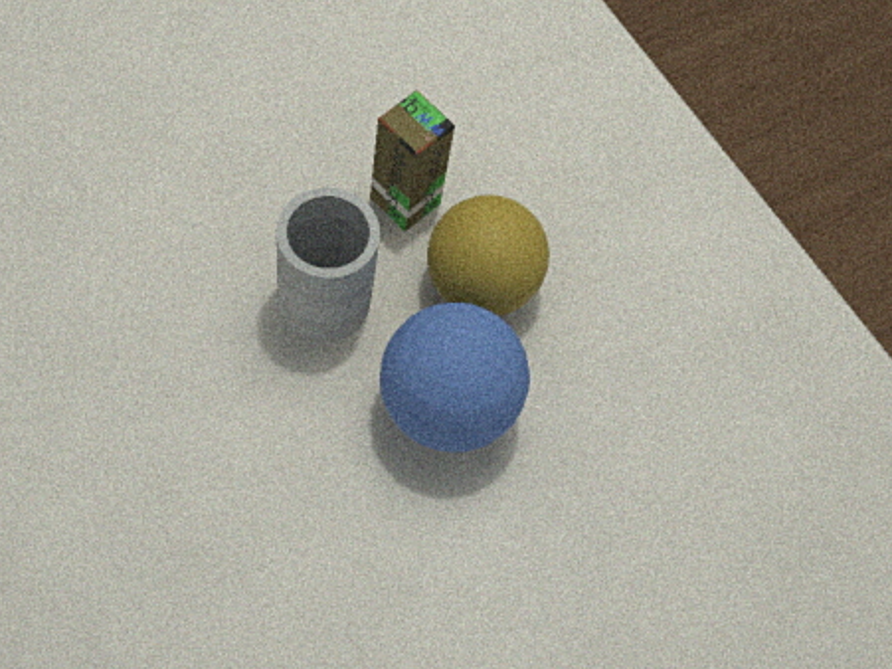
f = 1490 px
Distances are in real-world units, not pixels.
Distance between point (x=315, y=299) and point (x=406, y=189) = 0.08 m
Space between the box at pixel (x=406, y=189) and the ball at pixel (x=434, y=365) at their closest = 0.06 m
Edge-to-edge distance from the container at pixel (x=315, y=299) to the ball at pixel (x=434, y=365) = 0.02 m
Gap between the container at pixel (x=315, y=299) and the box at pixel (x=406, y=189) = 0.03 m
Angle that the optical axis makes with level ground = 63 deg
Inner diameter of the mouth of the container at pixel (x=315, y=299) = 0.04 m
